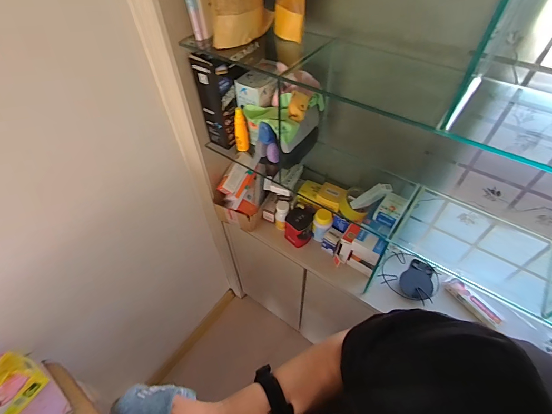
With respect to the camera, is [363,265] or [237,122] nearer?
[237,122]

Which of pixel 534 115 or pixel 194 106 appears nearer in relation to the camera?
pixel 534 115

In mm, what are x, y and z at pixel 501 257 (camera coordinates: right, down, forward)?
(535, 119, 698)

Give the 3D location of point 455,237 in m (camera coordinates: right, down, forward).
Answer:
(0.458, 0.079, 0.752)

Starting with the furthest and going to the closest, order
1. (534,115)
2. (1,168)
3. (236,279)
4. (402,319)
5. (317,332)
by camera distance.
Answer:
(236,279), (317,332), (1,168), (534,115), (402,319)

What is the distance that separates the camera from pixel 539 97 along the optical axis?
477 millimetres

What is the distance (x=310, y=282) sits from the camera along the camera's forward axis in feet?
3.350

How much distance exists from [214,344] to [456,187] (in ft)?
5.349

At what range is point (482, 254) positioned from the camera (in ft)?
2.396

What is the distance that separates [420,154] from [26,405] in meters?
1.046

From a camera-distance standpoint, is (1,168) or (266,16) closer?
(266,16)

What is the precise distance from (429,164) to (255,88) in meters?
0.451

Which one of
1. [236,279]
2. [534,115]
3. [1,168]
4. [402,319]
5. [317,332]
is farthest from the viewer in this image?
[236,279]

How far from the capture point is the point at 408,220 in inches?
31.74

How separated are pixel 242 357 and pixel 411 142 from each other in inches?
64.62

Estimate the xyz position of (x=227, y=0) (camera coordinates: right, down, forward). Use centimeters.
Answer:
(-8.9, -38.1, 54.3)

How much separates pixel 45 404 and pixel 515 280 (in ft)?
3.677

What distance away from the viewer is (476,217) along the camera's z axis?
0.674 meters

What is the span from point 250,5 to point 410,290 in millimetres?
770

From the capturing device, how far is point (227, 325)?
185.1cm

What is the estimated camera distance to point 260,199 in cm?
93.0

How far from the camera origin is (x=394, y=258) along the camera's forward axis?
0.861 metres

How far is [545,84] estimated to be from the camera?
18.27 inches
